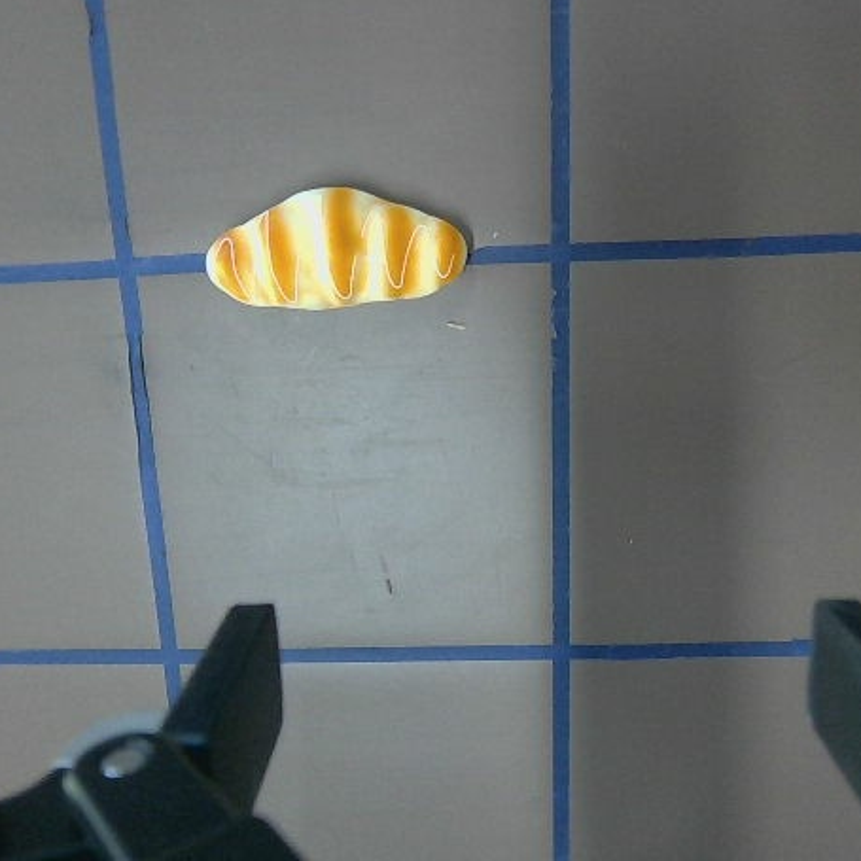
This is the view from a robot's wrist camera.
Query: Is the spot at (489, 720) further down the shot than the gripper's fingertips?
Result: Yes.
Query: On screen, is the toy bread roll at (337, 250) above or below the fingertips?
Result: Above.
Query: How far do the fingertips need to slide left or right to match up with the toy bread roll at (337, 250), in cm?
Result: Left by 9.1 cm.
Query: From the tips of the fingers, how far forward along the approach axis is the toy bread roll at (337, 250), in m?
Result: 0.308 m.
